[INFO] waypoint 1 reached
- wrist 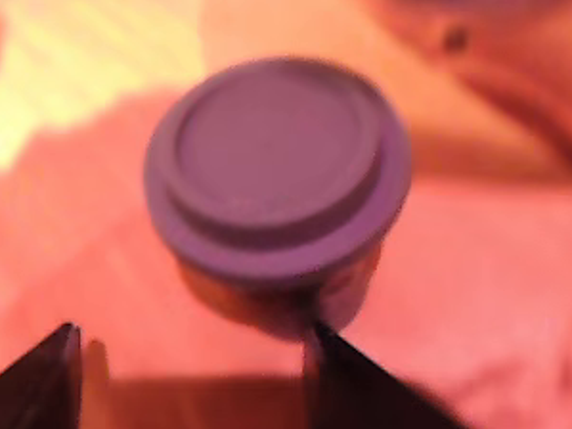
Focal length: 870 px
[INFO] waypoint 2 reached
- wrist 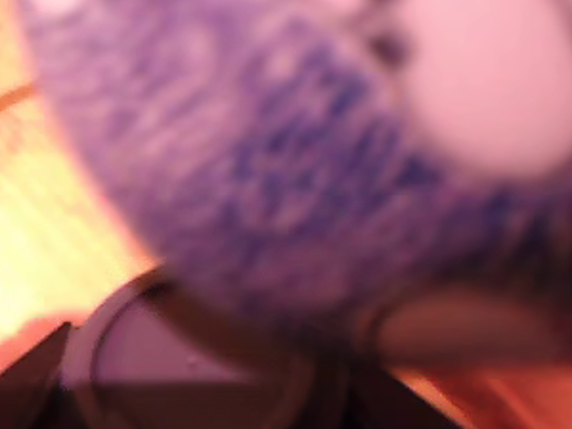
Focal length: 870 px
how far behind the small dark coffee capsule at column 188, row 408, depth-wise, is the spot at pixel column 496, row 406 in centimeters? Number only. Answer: 5.0
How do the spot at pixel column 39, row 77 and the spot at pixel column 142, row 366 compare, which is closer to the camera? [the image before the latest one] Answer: spot at pixel column 142, row 366
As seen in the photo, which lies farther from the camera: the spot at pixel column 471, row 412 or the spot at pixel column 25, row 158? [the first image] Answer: spot at pixel column 25, row 158
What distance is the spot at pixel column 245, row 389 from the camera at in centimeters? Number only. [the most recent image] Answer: 10.3
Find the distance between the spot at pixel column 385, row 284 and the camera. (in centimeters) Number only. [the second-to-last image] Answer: 15.2
